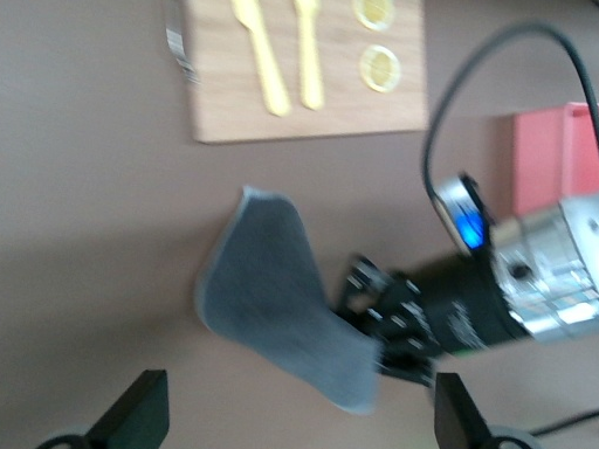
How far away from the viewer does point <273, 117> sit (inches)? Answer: 20.3 inches.
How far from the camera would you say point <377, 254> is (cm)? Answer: 64.0 centimetres.
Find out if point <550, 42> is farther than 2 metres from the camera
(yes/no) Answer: No.
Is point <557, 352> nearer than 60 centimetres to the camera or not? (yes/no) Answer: No.
